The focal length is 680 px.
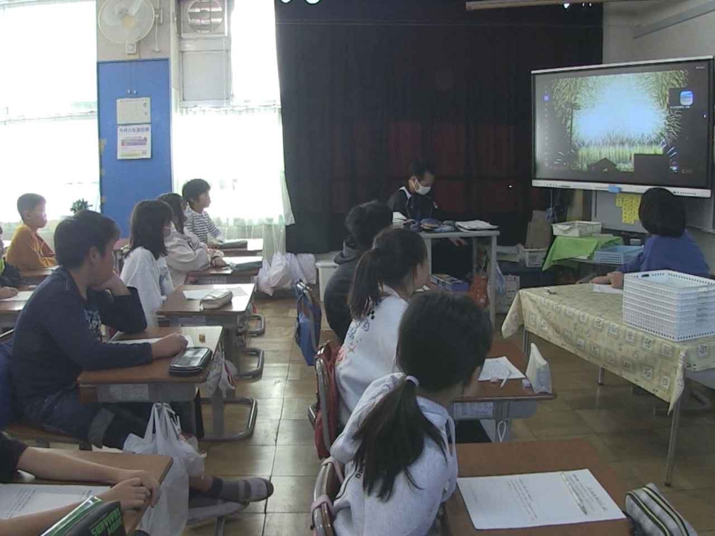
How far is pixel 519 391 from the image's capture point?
6.78 feet

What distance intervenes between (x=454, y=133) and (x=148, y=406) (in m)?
4.31

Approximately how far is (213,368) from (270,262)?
3808 millimetres

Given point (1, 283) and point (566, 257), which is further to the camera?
point (566, 257)

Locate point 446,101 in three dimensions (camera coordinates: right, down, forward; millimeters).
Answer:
(779, -1461, 5977)

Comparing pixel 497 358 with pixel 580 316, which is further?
pixel 580 316

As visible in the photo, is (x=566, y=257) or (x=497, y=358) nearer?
(x=497, y=358)

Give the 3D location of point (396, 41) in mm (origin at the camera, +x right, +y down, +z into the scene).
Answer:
(336, -1958, 5875)

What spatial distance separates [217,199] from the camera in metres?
6.07

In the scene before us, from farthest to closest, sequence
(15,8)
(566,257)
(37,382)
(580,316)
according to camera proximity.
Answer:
(15,8) → (566,257) → (580,316) → (37,382)

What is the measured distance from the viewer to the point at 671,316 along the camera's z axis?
2512 mm

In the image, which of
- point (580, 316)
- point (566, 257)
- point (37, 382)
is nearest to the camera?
point (37, 382)

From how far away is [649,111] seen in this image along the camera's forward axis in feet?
15.2

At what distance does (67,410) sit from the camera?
2.22 meters

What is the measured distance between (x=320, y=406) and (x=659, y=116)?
357cm

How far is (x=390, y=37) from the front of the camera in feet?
19.2

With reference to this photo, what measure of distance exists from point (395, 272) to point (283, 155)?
4013 millimetres

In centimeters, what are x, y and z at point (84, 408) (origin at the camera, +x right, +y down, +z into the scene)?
(-90, 46, 223)

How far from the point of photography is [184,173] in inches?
236

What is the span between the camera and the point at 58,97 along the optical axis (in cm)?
606

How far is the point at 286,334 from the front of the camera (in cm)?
508

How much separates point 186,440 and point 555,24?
5.03 m

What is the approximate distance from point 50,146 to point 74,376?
4.44m
